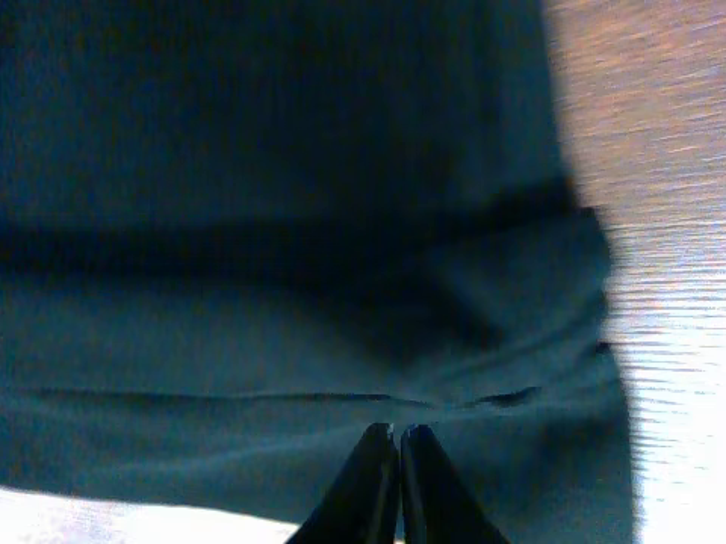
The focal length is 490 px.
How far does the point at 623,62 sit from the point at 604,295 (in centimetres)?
5.5

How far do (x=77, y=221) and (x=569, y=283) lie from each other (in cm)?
16.6

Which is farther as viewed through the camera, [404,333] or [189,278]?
[189,278]

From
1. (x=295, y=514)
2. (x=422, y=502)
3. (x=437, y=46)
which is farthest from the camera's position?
(x=295, y=514)

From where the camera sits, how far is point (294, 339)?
0.486 feet

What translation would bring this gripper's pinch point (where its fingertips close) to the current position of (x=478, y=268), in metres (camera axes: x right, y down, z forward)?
(0.024, -0.035, 0.033)

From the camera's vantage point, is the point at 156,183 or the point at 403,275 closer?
the point at 403,275

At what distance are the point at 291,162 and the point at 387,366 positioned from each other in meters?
0.07

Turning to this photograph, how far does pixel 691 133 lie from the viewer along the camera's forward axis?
105 millimetres

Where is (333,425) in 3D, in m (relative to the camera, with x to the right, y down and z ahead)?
(-0.009, 0.048, 0.156)

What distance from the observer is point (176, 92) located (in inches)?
6.04

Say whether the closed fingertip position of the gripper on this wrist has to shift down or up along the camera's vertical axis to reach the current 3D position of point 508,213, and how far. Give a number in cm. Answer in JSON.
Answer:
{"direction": "up", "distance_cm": 4.9}

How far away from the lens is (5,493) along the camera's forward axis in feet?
0.79

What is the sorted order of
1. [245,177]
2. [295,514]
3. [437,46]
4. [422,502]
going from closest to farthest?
[422,502], [437,46], [245,177], [295,514]

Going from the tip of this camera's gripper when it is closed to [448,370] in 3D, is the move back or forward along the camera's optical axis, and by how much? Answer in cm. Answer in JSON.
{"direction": "forward", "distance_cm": 3.8}

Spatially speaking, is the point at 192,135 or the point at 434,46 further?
the point at 192,135

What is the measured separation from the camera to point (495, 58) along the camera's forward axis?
0.12 metres

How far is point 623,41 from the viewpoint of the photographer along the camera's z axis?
0.345 feet

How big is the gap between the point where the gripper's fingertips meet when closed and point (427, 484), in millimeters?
29

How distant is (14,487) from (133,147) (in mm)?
177

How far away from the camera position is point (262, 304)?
153 mm

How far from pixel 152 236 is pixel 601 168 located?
140mm

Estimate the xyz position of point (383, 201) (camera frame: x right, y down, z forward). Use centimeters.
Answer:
(0.6, -2.0, 13.7)

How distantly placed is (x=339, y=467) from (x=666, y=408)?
100 mm

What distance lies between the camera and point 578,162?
0.12 metres

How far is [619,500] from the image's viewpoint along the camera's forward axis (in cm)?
13.1

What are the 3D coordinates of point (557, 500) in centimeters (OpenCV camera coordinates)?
(5.6, 6.6, 13.7)
